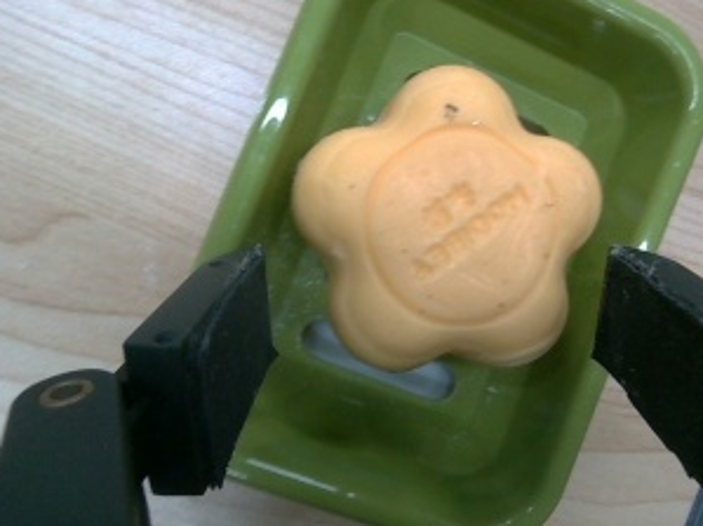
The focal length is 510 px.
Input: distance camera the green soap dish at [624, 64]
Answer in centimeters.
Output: 12.2 cm
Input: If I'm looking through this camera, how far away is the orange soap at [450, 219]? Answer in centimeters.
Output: 8.1 cm
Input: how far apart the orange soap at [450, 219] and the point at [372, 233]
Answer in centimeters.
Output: 1.3 cm
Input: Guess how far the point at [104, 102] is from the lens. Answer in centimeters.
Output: 14.1 cm
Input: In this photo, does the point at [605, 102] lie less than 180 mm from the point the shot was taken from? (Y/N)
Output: Y
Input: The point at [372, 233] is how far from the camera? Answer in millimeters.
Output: 80 mm
